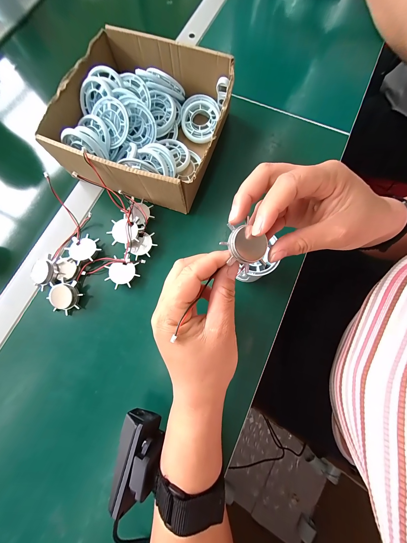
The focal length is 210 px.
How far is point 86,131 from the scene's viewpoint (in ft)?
0.852

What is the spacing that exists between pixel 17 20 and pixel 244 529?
150.4cm

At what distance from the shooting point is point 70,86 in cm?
26.9

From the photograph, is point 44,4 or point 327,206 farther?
point 44,4

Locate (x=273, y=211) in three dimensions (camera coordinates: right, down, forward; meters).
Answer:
(0.052, -0.045, 0.152)

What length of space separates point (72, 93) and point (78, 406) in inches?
15.56

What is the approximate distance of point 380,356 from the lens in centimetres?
18.5

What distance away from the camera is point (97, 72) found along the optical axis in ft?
0.886

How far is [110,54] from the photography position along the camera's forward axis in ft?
0.981

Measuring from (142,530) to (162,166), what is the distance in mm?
404

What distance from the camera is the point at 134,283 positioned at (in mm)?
262

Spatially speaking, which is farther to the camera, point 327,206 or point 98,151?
point 98,151

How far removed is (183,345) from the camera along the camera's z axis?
152 millimetres

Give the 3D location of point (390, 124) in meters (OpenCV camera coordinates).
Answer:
(0.467, -0.368, 0.515)

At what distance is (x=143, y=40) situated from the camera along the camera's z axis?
27.1 cm

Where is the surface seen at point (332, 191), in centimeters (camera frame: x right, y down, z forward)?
(10.1, -6.3, 16.1)

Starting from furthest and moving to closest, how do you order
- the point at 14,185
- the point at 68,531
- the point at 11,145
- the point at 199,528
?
1. the point at 14,185
2. the point at 11,145
3. the point at 68,531
4. the point at 199,528

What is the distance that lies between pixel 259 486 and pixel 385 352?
96.2 cm

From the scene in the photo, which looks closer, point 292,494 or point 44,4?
point 44,4

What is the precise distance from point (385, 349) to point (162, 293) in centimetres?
20.5

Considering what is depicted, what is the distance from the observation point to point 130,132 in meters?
0.297

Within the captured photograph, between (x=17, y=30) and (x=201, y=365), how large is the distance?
0.700m

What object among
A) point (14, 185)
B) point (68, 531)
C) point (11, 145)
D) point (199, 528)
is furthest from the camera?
point (14, 185)
